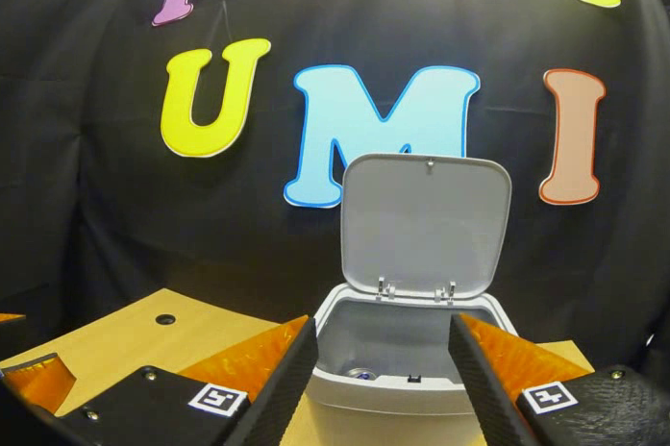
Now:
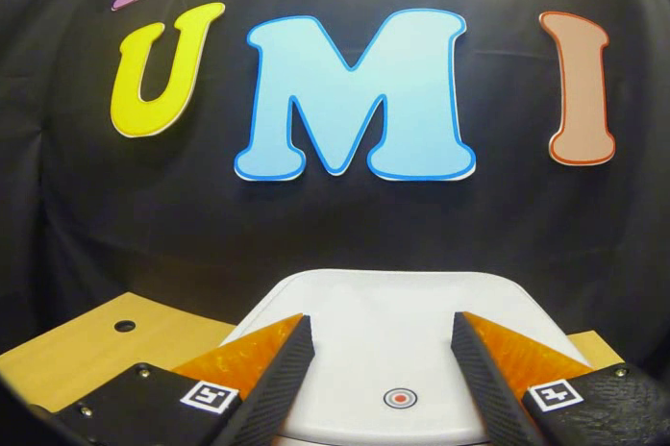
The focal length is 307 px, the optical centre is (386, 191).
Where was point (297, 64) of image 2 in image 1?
[338, 112]
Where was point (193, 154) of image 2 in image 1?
[243, 176]
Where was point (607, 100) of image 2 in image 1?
[596, 149]
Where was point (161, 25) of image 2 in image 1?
[207, 52]
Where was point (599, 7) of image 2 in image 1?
[603, 56]
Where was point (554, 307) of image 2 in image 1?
[536, 319]
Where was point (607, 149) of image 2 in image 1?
[591, 191]
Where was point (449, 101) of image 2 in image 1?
[460, 151]
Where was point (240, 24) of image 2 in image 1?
[286, 65]
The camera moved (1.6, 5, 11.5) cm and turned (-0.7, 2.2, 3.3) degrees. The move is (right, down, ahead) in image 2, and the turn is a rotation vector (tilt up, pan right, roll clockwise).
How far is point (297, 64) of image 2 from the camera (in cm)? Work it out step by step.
Same point in image 1: (338, 112)
Lens distortion: too large to triangulate
Depth by eye ≈ 40.7 cm
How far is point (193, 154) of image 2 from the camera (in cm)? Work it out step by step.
Same point in image 1: (243, 176)
Lens distortion: too large to triangulate
Depth by eye ≈ 44.8 cm
